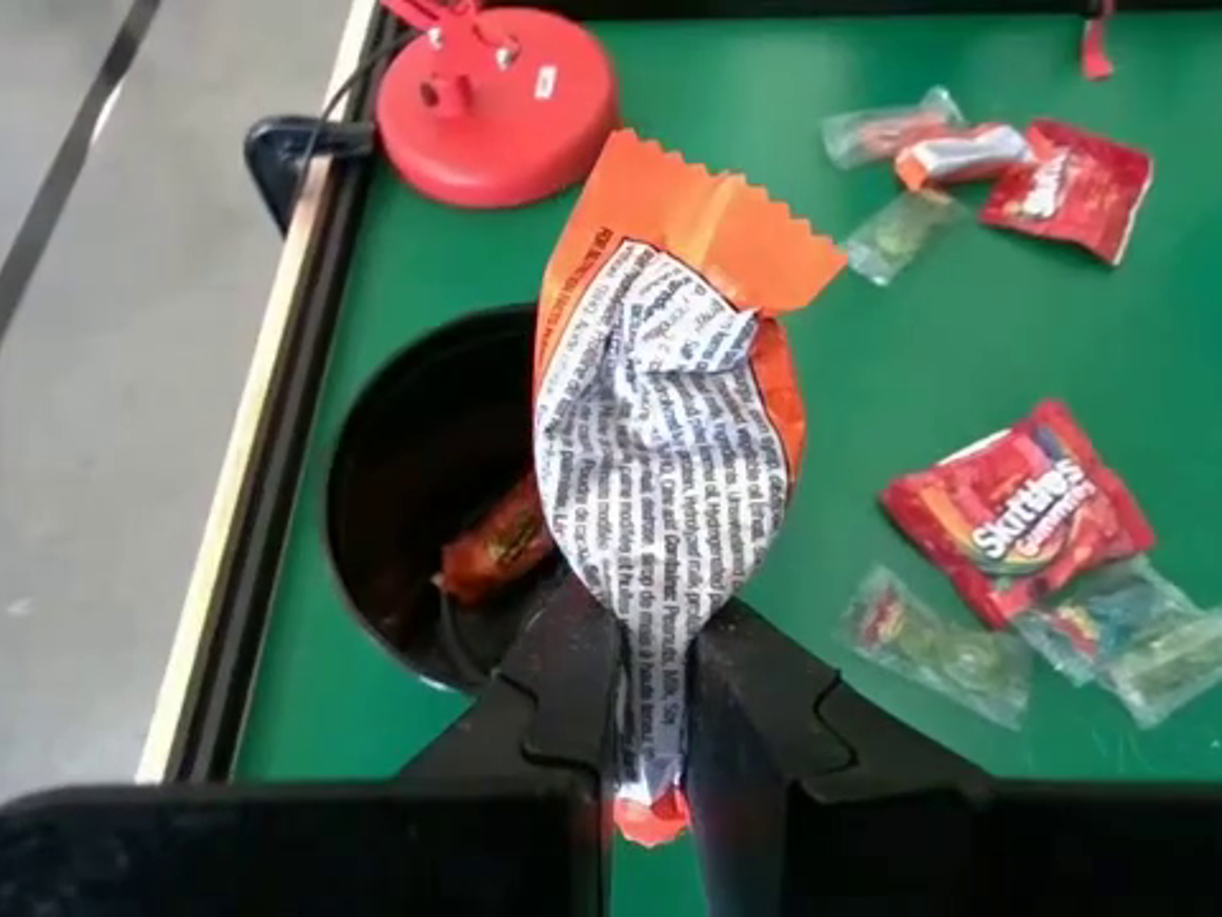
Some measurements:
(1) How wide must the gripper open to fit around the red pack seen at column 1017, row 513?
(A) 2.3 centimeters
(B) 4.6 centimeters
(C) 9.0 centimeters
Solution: C
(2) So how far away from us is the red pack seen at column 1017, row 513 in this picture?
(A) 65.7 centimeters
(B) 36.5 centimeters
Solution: B
